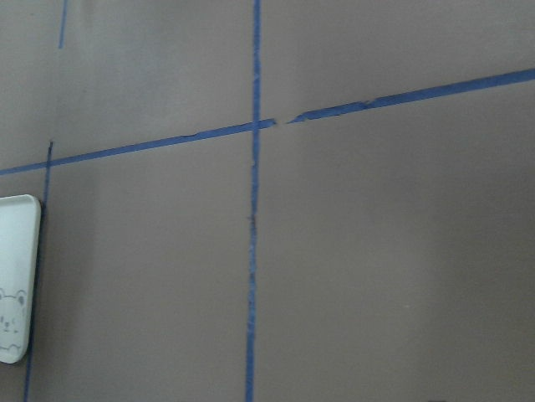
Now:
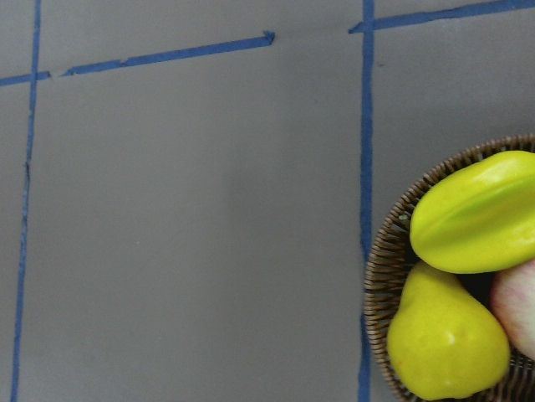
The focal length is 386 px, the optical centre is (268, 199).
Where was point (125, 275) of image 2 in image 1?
[391, 346]
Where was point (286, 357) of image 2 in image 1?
out of view
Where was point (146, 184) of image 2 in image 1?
[412, 238]
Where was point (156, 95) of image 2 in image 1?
[417, 137]
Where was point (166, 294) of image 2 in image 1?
[454, 372]
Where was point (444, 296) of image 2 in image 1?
out of view
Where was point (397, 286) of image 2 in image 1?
out of view
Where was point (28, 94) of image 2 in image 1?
[249, 143]
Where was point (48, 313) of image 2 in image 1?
[288, 384]
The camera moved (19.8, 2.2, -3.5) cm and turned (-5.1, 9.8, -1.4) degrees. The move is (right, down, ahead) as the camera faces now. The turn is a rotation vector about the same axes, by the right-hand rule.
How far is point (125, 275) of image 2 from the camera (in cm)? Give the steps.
Same point in image 1: (391, 346)
Lens distortion: small
Corrected for the turn = (391, 346) rotated by (5.1, -9.8, 1.4) degrees = (316, 305)
Disparity in x = 316 - 125 = 191 px
Pixels from centre = 316 - 268 = 48 px
Depth = (focal length * move right - pixels from centre * move ahead) / disparity = (386 * 19.8 - 48 * (-3.5)) / 191 = (7642.8 - (-168)) / 191 = 7810.8 / 191 = 40.9 cm
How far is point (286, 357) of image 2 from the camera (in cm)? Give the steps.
Same point in image 1: out of view, so can't triangulate
Depth: about 35.0 cm
